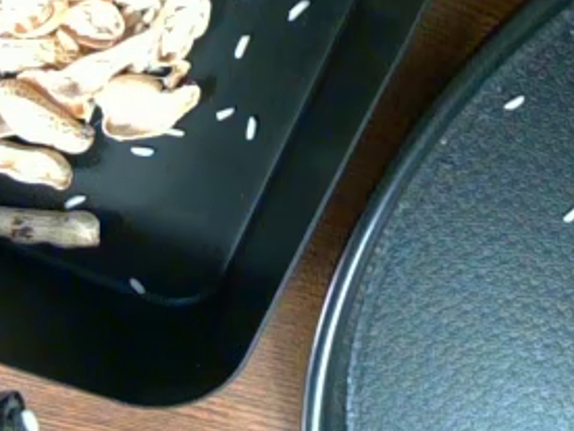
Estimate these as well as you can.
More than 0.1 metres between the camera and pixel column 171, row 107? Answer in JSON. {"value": true}
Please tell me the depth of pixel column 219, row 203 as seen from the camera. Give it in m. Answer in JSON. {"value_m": 0.212}
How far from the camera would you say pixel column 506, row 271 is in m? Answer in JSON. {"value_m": 0.220}
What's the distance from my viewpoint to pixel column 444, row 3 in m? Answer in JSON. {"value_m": 0.192}
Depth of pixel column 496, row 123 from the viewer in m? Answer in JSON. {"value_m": 0.203}
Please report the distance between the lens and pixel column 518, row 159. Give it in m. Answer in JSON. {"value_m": 0.207}
